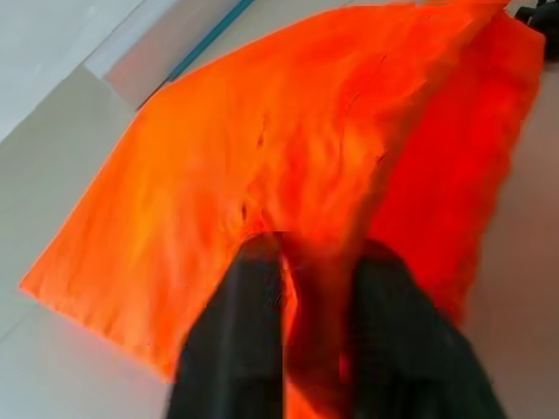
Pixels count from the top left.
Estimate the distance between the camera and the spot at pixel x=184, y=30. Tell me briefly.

Roughly 33.8 cm from the viewpoint.

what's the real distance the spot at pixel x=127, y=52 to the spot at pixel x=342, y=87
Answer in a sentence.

My estimate is 26.1 cm.

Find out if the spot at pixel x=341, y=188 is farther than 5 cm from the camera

yes

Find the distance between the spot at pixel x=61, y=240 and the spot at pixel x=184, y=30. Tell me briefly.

Best guess: 18.3 cm.

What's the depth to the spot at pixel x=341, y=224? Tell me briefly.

Around 8.5 cm.

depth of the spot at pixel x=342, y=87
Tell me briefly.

Roughly 10.9 cm from the viewpoint.

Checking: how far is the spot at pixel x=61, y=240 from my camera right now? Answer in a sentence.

That's 23.6 cm.

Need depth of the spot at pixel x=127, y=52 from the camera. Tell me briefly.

Around 32.5 cm.

